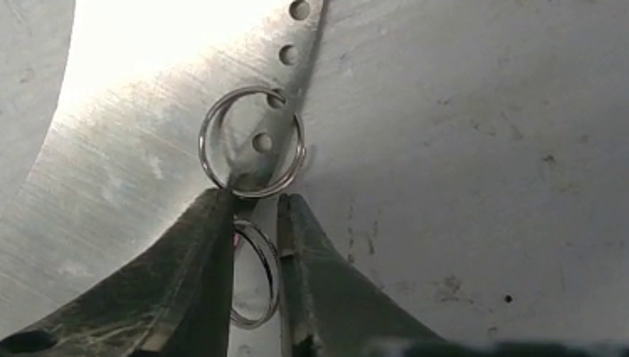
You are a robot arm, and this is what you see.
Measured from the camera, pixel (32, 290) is 171 mm away.
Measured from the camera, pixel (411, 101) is 152 mm away.
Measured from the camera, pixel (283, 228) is 129 mm away.
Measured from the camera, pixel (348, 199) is 158 mm away.
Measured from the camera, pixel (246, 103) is 154 mm away.
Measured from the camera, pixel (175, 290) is 93 mm away.
